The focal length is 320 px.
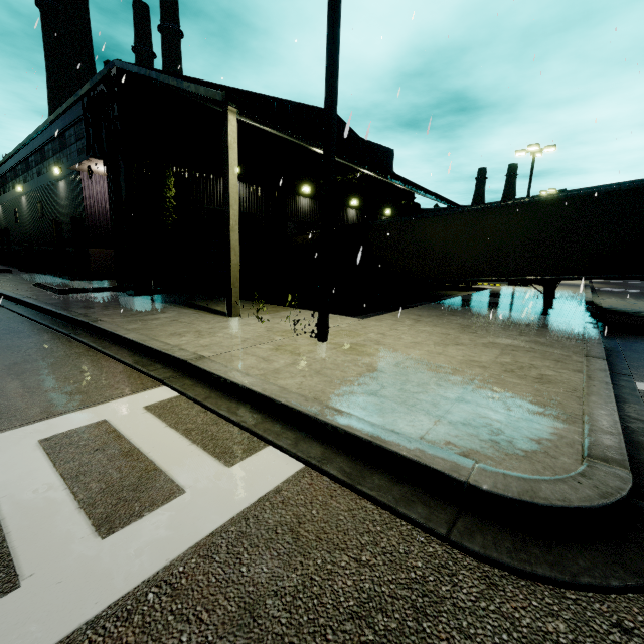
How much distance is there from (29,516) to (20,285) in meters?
17.0

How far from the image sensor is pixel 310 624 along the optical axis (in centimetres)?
179

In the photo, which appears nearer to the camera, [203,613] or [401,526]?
[203,613]

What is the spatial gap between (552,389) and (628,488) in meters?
2.21

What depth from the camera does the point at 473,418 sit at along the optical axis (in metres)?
3.66

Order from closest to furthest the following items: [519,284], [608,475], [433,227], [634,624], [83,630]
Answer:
[83,630]
[634,624]
[608,475]
[433,227]
[519,284]

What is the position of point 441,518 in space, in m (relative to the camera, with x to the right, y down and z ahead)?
(0.91, 1.51, 2.46)

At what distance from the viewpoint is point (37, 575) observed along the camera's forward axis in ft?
6.59

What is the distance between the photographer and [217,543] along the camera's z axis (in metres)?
2.27

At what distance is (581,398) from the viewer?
429cm

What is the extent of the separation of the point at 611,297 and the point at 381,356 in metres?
24.2

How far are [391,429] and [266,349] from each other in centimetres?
325

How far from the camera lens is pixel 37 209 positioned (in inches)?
784

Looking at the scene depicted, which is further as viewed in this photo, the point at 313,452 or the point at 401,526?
the point at 313,452

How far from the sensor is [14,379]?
4.90 metres

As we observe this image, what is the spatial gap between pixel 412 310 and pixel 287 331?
5.54m

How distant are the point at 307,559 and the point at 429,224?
13132 millimetres

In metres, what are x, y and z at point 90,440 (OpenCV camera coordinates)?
(-2.48, 1.26, 3.44)

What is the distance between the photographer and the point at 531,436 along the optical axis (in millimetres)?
3320

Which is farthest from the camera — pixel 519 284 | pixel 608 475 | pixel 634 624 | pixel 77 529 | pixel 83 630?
pixel 519 284

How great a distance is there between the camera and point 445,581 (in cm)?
206

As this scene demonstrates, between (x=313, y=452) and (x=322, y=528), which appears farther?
(x=313, y=452)

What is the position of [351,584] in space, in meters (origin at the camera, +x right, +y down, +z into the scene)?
(0.19, 1.64, 2.02)
